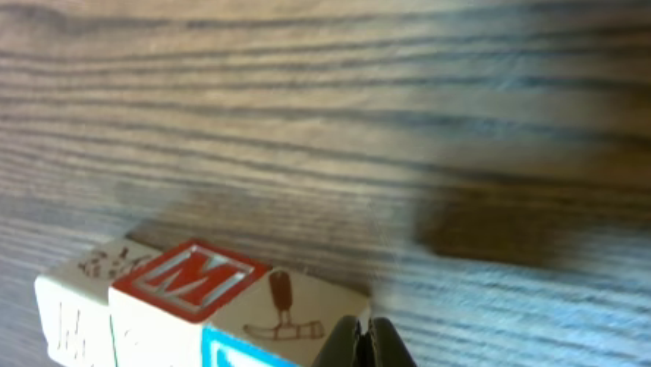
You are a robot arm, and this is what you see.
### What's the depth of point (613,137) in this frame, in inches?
3in or so.

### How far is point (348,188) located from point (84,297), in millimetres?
Straight line: 78mm.

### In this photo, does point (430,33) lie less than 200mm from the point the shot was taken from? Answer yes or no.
Yes

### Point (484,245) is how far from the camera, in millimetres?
103mm.

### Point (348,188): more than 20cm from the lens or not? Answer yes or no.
No

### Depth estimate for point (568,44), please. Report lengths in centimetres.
It's about 8cm away.

